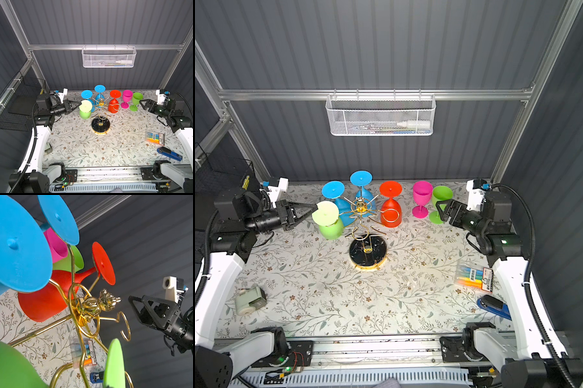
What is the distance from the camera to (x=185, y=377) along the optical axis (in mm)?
789

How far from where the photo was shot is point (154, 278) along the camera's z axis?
0.82 m

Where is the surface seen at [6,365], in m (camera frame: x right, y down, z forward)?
(-0.064, 0.050, 0.132)

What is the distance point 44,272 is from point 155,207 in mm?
788

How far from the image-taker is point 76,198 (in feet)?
2.53

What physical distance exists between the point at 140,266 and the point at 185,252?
7.57 inches

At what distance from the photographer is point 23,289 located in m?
0.13

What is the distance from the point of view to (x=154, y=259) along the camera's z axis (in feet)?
2.67

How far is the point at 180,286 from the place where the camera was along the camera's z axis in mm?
492

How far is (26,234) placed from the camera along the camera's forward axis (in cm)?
15.8

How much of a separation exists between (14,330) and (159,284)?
1.996 ft

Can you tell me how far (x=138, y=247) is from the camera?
842 mm

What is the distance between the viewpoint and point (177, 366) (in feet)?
2.62

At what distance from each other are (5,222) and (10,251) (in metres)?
0.02

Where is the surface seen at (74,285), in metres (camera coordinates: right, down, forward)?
(-0.026, -0.006, 0.225)

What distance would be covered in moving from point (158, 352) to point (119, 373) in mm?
790

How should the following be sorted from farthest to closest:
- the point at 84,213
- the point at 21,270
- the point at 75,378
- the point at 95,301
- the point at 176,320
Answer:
1. the point at 84,213
2. the point at 75,378
3. the point at 176,320
4. the point at 95,301
5. the point at 21,270

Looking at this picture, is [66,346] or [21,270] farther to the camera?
[66,346]

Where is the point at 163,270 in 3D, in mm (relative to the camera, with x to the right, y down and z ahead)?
(300, -87, 802)

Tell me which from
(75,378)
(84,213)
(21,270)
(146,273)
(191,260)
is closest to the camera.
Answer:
(21,270)

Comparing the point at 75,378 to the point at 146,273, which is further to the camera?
the point at 146,273

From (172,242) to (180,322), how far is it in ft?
1.39

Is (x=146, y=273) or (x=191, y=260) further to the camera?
(x=146, y=273)
